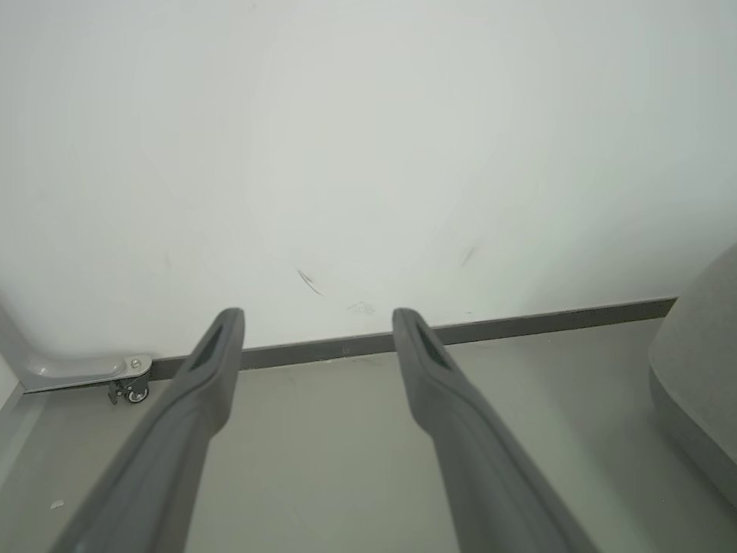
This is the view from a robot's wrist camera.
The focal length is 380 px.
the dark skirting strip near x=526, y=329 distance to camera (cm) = 74
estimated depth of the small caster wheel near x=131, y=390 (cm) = 59
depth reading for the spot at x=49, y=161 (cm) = 43
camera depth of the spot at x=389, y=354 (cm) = 70
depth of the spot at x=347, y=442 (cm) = 56
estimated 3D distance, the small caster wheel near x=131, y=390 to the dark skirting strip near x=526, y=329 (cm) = 71
